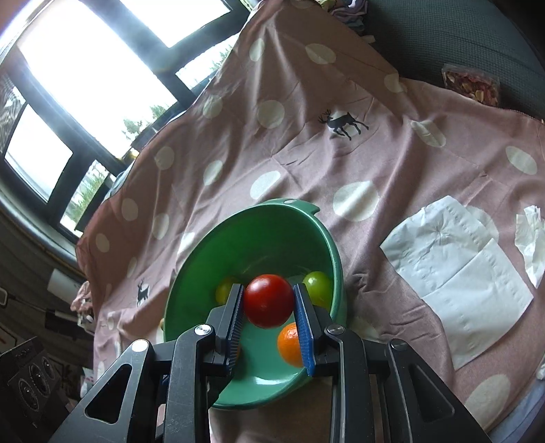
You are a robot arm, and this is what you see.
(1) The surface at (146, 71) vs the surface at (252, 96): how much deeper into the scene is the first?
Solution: ~36.9 cm
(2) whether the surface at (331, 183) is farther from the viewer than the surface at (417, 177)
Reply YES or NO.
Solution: YES
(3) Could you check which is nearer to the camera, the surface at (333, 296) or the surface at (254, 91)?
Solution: The surface at (333, 296)
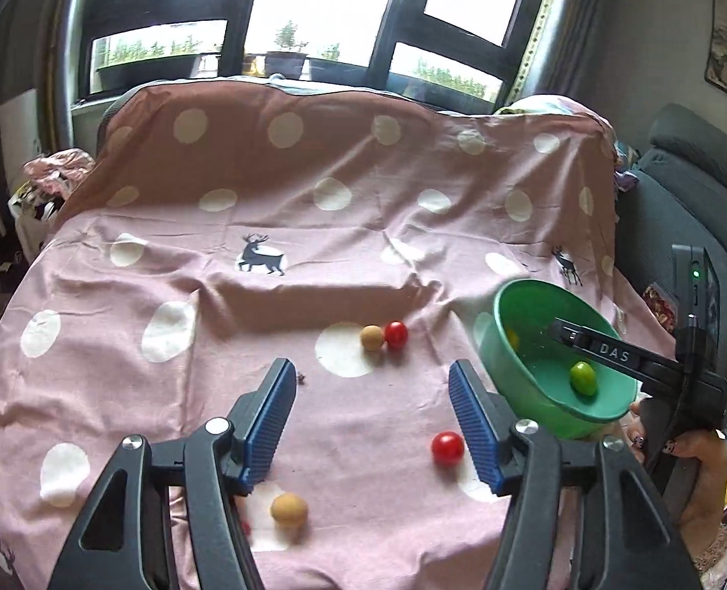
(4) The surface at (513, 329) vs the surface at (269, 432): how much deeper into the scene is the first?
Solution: ~27.6 cm
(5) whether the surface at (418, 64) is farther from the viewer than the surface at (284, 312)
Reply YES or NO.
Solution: YES
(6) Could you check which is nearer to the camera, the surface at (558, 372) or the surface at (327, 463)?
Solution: The surface at (327, 463)
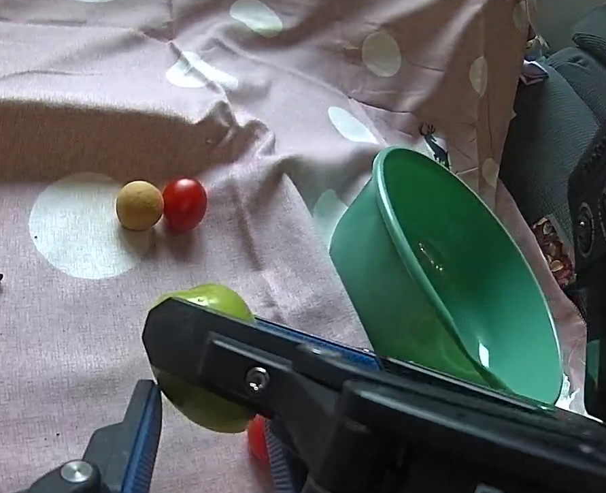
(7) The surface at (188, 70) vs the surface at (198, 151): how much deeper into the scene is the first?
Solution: ~5.5 cm
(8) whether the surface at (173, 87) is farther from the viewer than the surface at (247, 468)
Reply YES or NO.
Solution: YES
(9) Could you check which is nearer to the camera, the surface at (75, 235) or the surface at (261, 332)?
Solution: The surface at (261, 332)
